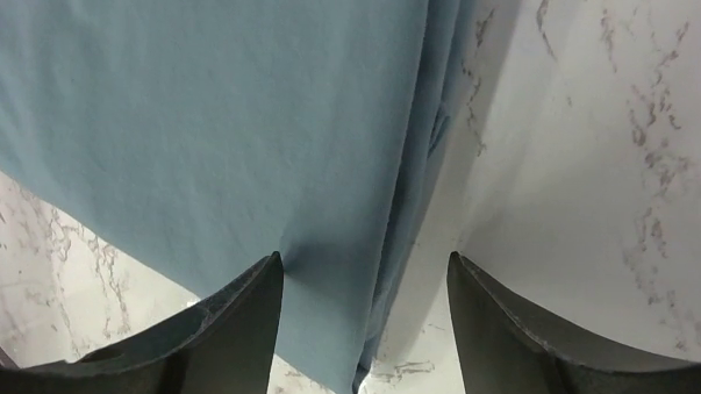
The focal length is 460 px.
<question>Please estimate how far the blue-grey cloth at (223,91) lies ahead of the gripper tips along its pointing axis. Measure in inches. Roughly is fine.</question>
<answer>2 inches</answer>
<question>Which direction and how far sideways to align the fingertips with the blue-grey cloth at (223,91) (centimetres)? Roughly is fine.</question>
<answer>Left: 5 centimetres</answer>
